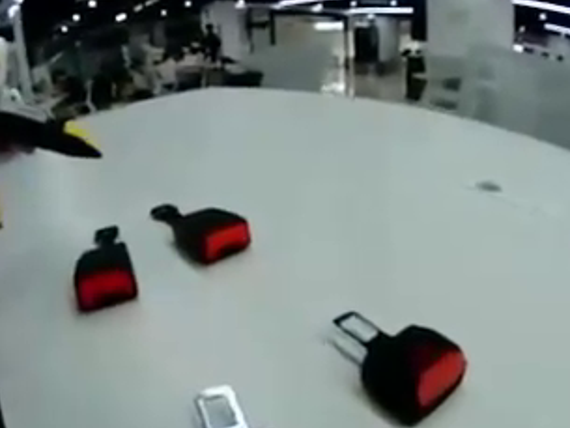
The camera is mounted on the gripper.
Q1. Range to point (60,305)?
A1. The camera is 0.29 meters from point (60,305).

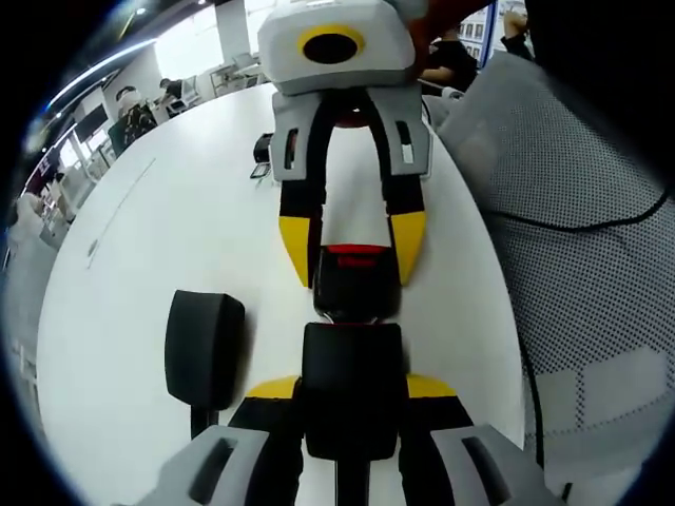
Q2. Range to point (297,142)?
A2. The camera is 0.12 meters from point (297,142).

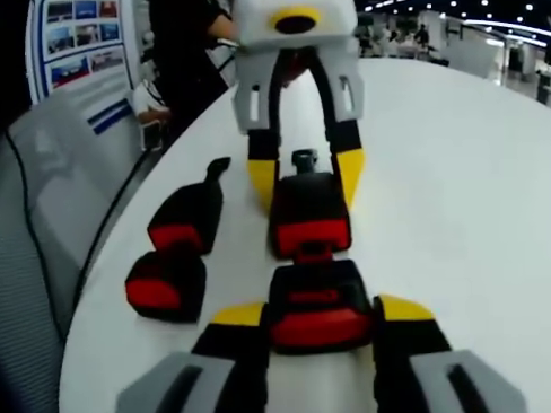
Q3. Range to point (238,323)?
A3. The camera is 0.09 meters from point (238,323).

